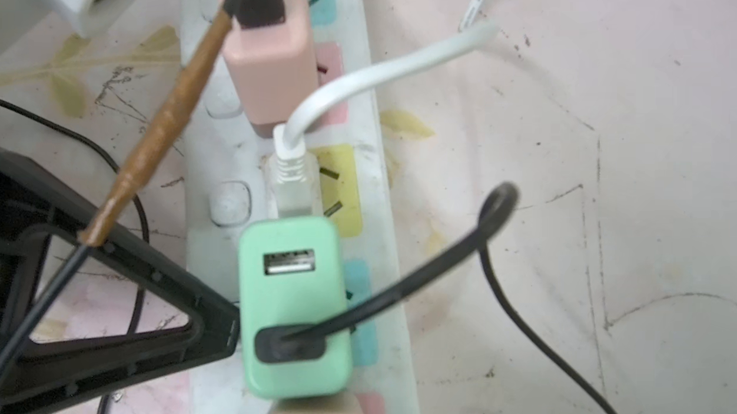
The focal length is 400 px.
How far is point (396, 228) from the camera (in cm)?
17.2
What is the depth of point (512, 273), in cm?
16.6
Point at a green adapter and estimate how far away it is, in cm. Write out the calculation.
Position in the image: (289, 264)
Edge pixels: (240, 311), (346, 303)
Size in the image = √((346 - 240)² + (311 - 303)²) = 106 px
Real size ≈ 2.4 cm
Distance = focal length × real size / size in the image = 400 × 2.4 / 106 = 9.1 cm
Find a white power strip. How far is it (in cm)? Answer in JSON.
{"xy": [227, 154], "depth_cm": 15.5}
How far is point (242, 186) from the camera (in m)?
0.151
